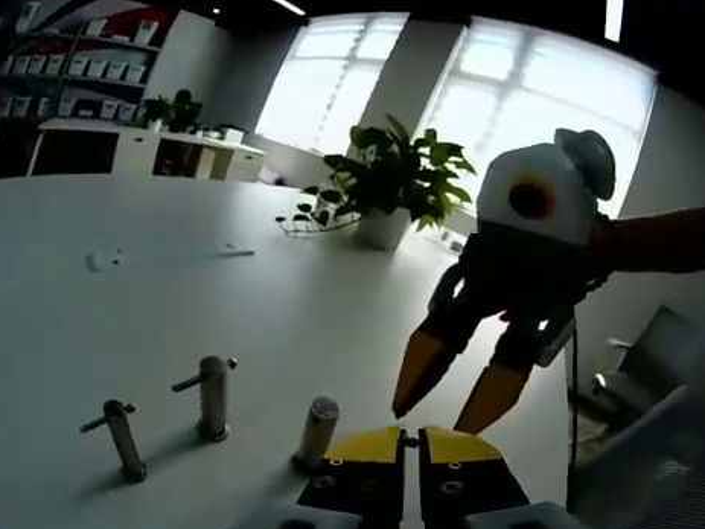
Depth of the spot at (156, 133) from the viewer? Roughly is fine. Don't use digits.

Eighty-eight inches.

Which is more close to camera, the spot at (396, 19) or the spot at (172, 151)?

The spot at (396, 19).

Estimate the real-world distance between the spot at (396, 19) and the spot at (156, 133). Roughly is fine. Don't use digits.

One hundred five inches.

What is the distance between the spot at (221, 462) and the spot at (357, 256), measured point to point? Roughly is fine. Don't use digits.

Twenty-three inches.

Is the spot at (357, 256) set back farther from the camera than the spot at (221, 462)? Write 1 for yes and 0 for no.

1

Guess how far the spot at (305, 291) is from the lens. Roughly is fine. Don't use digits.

Nineteen inches.

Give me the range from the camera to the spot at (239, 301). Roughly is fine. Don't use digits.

Fifteen inches.

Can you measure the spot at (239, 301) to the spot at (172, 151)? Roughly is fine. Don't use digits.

One hundred forty-six inches.

